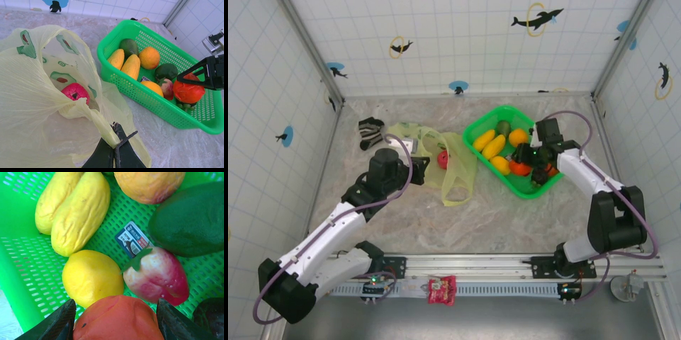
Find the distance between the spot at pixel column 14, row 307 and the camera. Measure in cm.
14.6 centimetres.
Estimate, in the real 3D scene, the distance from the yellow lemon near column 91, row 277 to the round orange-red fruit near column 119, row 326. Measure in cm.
8.8 centimetres.
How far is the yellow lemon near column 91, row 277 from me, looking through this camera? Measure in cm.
15.0 centimetres.
